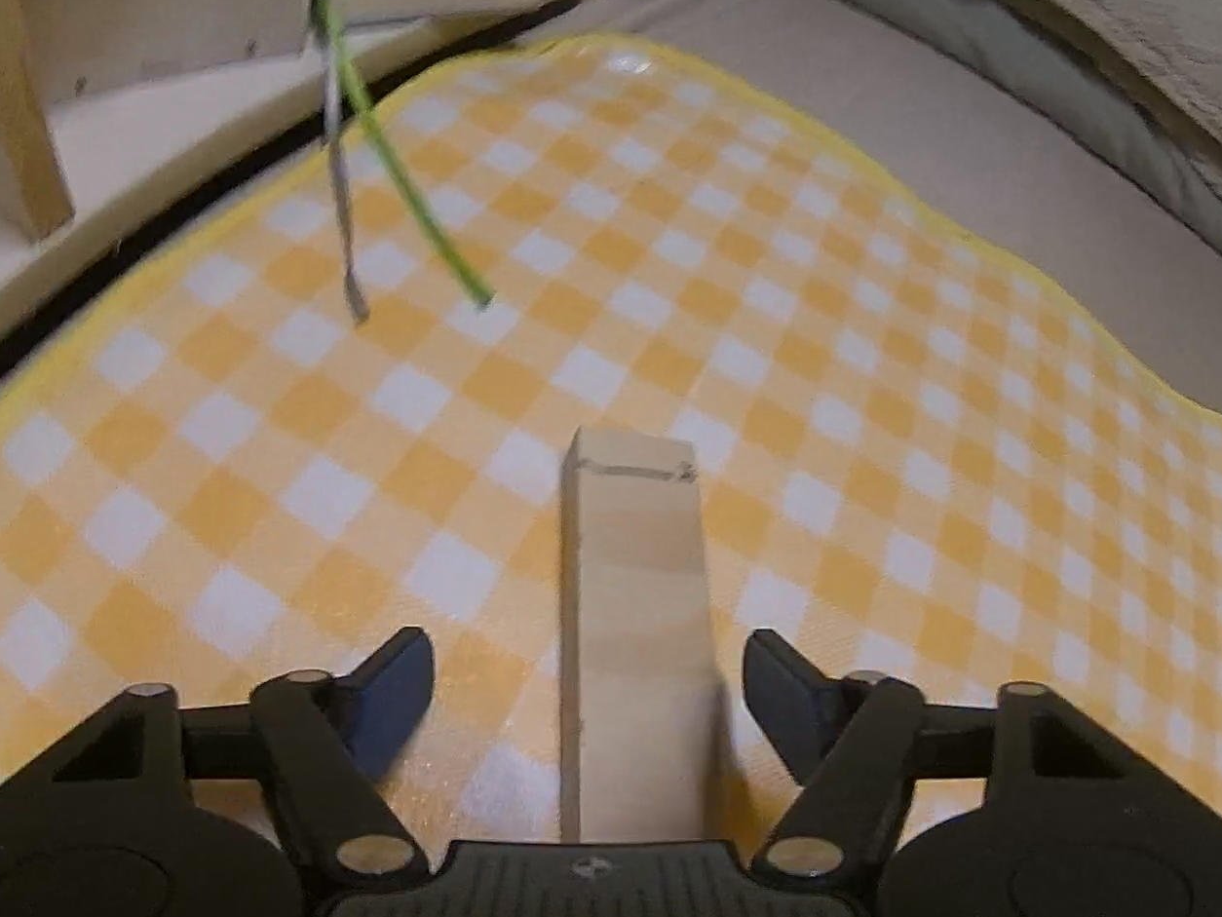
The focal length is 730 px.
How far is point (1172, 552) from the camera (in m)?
0.26
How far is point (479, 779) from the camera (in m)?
0.15
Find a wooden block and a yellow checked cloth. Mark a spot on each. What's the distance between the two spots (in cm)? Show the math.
Wooden block: at (637, 662), depth ≈ 16.2 cm
Yellow checked cloth: at (220, 485), depth ≈ 17.5 cm
Difference in the image plane ≈ 11.5 cm
Depth difference = 17.5 − 16.2 = 1.3 cm
Distance = √(difference in the image plane² + depth difference²) = √(11.5² + 1.3²) = 11.6 cm
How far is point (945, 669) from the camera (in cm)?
20.1
